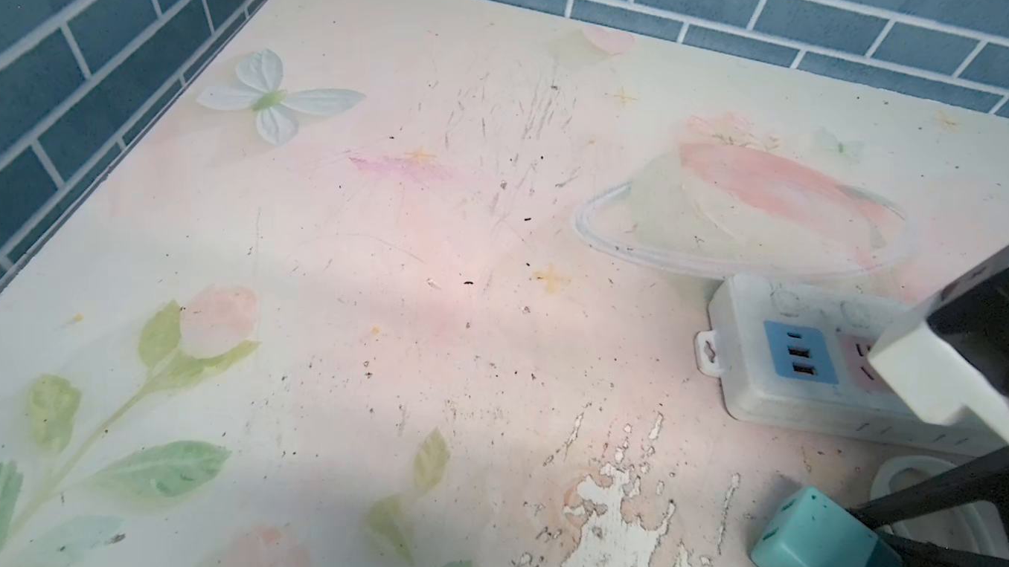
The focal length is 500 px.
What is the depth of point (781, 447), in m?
0.270
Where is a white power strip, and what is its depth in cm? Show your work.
Position in the image: (788, 342)
Opposite edges: (841, 436), (865, 296)
Apparent size = √((865 - 841)² + (436 - 296)²) = 142 px
Real size ≈ 8.2 cm
Distance = focal length × real size / apparent size = 500 × 8.2 / 142 = 28.9 cm
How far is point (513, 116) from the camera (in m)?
0.412
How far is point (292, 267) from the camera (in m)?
0.301
